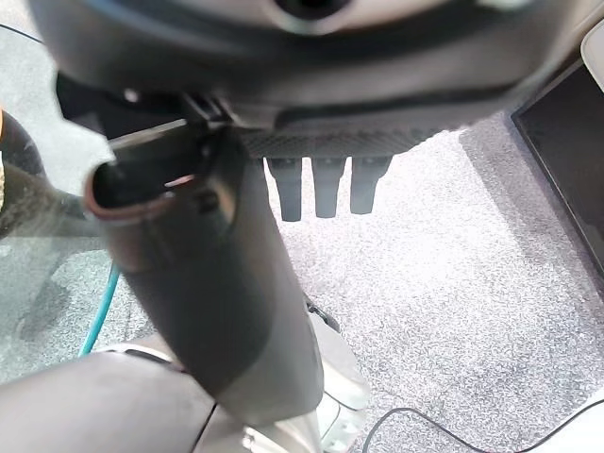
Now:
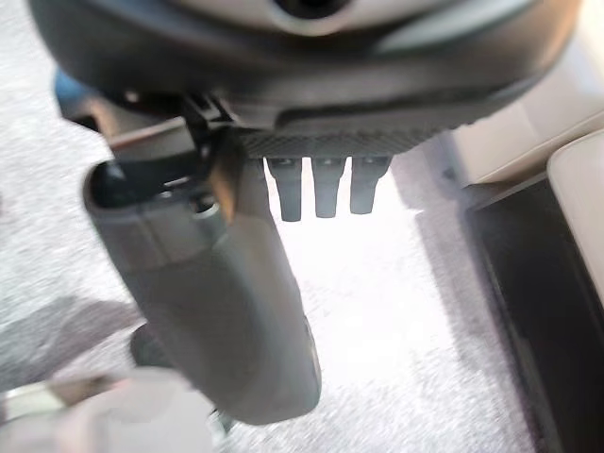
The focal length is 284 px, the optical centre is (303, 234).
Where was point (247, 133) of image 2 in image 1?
on the gripper
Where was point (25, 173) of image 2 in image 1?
hidden
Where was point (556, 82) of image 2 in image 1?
out of view
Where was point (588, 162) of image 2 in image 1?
out of view
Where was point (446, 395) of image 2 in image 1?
[515, 289]
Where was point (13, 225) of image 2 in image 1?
hidden
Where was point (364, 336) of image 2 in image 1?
[428, 255]
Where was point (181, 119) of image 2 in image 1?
on the gripper
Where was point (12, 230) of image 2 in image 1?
hidden
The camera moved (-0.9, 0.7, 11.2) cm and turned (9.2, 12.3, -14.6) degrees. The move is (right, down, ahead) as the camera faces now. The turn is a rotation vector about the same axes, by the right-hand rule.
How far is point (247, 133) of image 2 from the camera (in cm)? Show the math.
Same point in image 1: it moves with the camera, so can't triangulate
Depth ≈ 6.6 cm
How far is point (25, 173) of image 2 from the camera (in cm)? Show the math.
Same point in image 1: hidden, so can't triangulate
Depth ≈ 47.0 cm
